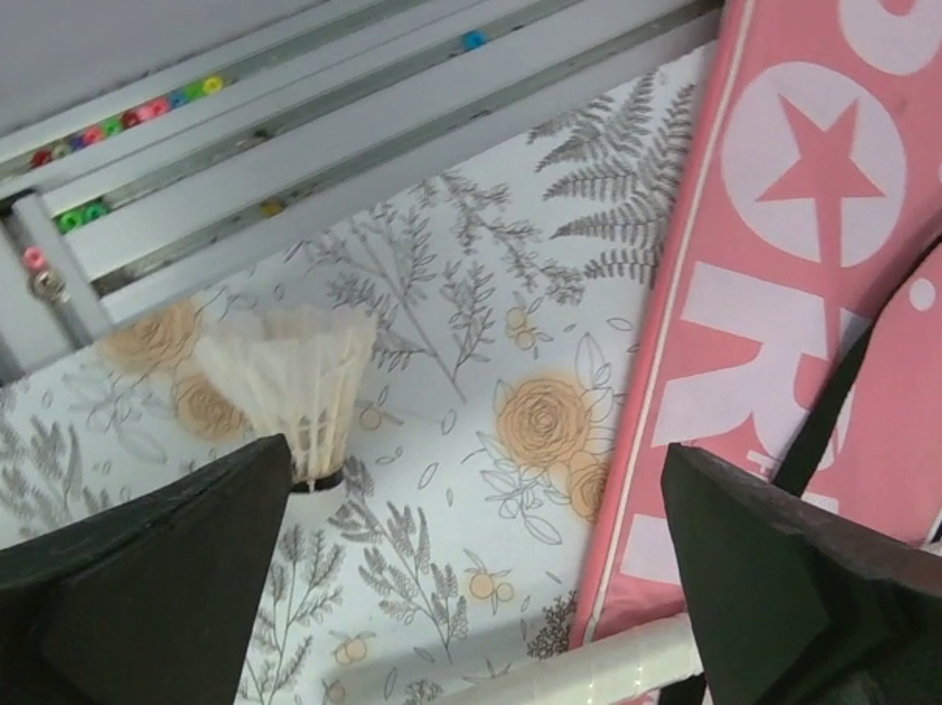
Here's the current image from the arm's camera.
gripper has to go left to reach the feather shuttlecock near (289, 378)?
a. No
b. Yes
b
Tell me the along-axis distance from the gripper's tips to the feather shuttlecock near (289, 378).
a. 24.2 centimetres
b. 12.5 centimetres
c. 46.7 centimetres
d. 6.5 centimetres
d
